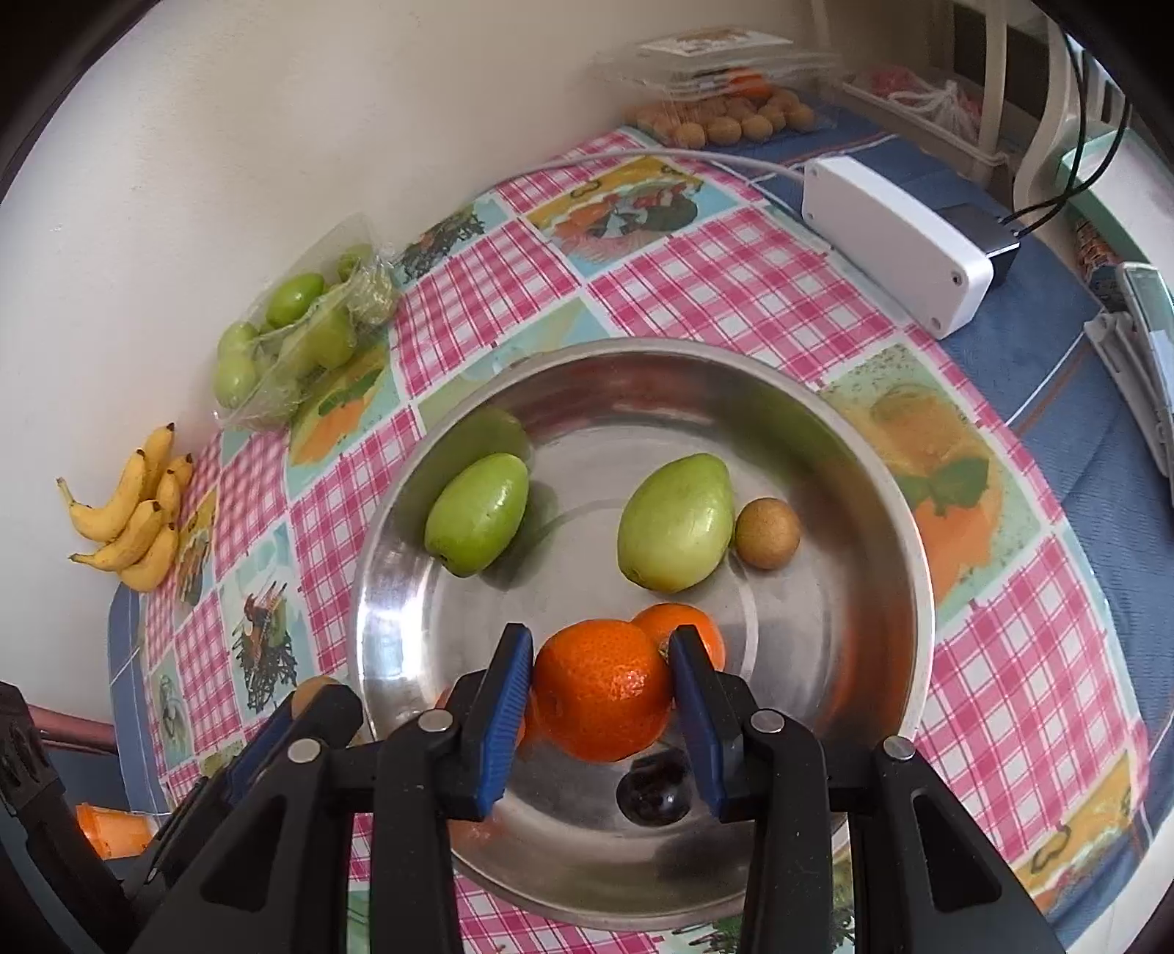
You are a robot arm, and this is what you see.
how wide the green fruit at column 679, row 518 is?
Approximately 3.9 centimeters
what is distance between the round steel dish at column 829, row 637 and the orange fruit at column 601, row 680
Approximately 9.8 centimeters
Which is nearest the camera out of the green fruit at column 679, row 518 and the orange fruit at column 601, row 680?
The orange fruit
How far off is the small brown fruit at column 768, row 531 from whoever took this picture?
Approximately 15.1 centimeters
